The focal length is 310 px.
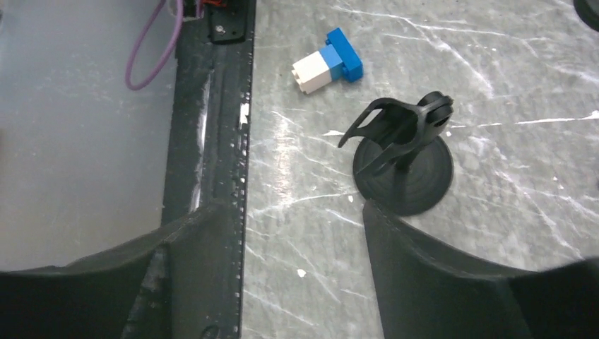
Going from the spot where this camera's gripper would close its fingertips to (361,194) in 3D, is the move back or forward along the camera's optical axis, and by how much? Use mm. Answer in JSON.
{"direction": "forward", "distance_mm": 223}

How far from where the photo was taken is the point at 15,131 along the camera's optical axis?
49.9 cm

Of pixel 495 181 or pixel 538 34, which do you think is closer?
pixel 495 181

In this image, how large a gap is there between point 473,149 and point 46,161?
61.4cm

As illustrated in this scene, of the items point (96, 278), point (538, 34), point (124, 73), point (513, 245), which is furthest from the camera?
point (124, 73)

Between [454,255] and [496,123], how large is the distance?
35.0cm

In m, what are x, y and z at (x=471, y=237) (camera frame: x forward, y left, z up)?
(0.339, -0.186, -0.078)

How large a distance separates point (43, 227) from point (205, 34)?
373mm

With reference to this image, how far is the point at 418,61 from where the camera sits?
1.316 feet

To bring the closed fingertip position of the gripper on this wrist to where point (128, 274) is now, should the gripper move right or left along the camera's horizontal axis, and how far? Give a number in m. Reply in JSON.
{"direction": "left", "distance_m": 0.033}

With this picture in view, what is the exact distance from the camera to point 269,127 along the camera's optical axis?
16.45 inches

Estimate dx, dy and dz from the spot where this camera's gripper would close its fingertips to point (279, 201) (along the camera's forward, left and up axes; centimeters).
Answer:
(24.1, 2.7, -2.4)

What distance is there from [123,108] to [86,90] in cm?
8.7

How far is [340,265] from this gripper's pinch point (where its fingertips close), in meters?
0.234

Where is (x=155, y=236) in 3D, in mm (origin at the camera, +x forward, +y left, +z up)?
(95, 47, -22)

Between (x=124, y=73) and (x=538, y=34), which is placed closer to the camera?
(x=538, y=34)

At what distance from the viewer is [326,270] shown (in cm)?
36.0

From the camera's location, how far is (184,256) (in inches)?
3.80

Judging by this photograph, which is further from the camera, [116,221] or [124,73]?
[124,73]

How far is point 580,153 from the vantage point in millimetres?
339

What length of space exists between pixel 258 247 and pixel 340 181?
0.433 feet

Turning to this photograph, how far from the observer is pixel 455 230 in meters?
0.344

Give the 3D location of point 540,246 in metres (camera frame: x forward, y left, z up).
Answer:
(0.325, -0.253, -0.084)

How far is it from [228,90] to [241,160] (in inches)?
4.29

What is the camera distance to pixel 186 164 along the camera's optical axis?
42.3cm

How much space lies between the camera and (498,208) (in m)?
0.341

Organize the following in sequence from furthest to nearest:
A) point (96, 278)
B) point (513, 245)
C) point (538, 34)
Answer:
point (538, 34), point (513, 245), point (96, 278)
